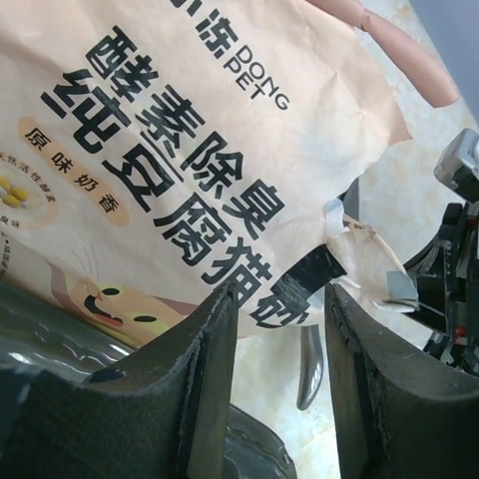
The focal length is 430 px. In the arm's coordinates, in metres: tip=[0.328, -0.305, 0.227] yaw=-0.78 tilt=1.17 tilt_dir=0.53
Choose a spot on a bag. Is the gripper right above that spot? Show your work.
Bag: pixel (140, 147)
Going straight down, the gripper lands at: (136, 319)
Offset right in the image: about -0.044 m
Offset up in the image: about 0.059 m
Image right, in the arm's axes = (cos(yaw), sin(yaw)) = (cos(-0.78), sin(-0.78)) = (0.711, -0.703)
Image up, in the arm's axes = (-sin(yaw), cos(yaw)) = (0.703, 0.711)
Move = offset right * image right + offset up * image up = -0.044 * (0.711, -0.703) + 0.059 * (0.703, 0.711) = (0.010, 0.073) m
Goal = tip + move = (0.328, -0.305) + (0.010, 0.073) = (0.338, -0.232) m
Distance to move = sqrt(0.010^2 + 0.073^2) = 0.074 m
Lined up (within 0.02 m)? 0.074 >= 0.02, so no
